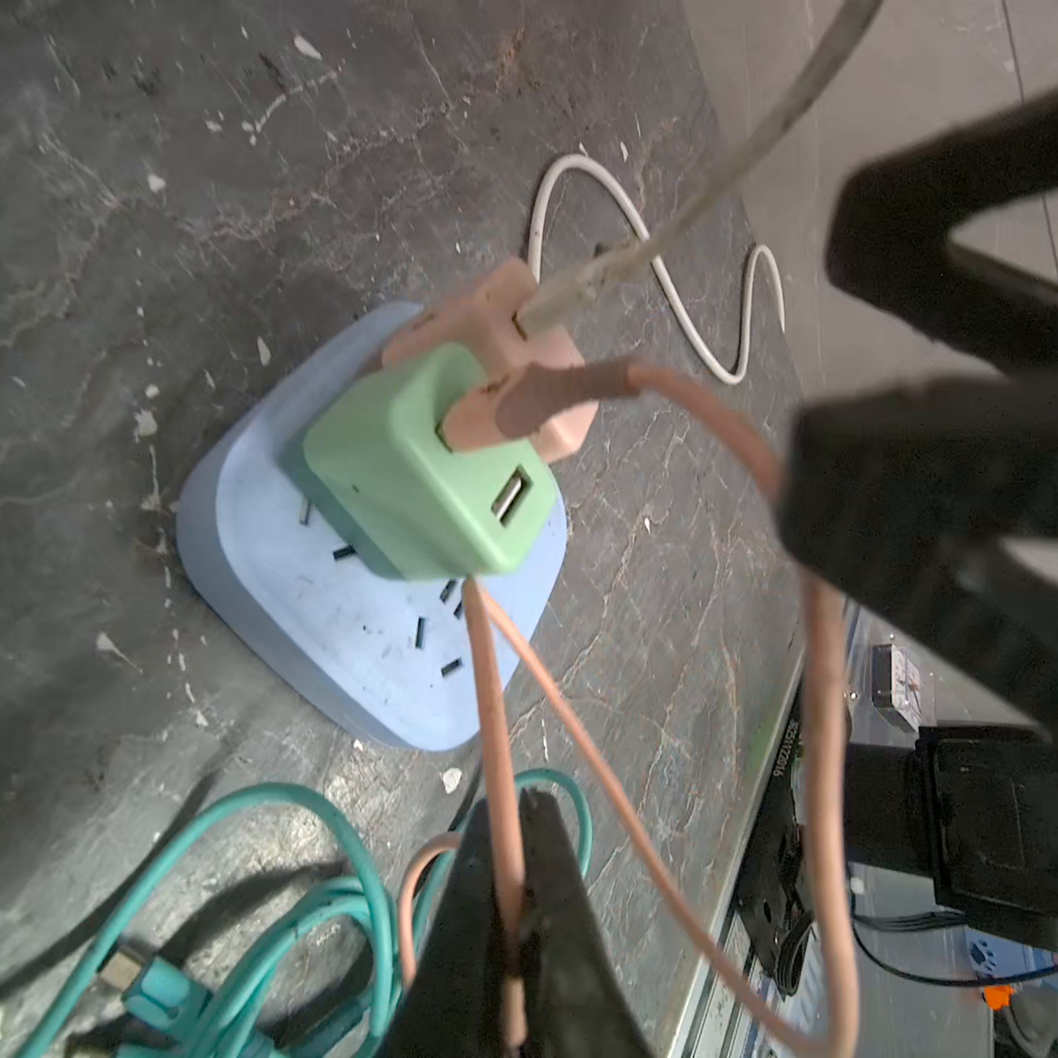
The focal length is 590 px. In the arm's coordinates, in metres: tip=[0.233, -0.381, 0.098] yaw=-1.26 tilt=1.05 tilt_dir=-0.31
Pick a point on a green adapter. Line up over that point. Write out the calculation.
Green adapter: at (449, 512)
Spot straight below the gripper: (305, 799)
Offset right in the image ≈ -0.013 m (measured parallel to the ground, though from here the point appears right of the landing spot)
Offset up in the image ≈ 0.049 m
Image right, in the arm's axes = (cos(yaw), sin(yaw)) = (cos(-1.26), sin(-1.26)) = (0.306, -0.952)
Image up, in the arm's axes = (-sin(yaw), cos(yaw)) = (0.952, 0.306)
Move = offset right * image right + offset up * image up = -0.013 * (0.306, -0.952) + 0.049 * (0.952, 0.306) = (0.043, 0.027) m
Goal = tip + move = (0.233, -0.381) + (0.043, 0.027) = (0.276, -0.354) m
Length of the move = sqrt(0.043^2 + 0.027^2) = 0.051 m
Already lined up (within 0.02 m)? 0.051 >= 0.02, so no
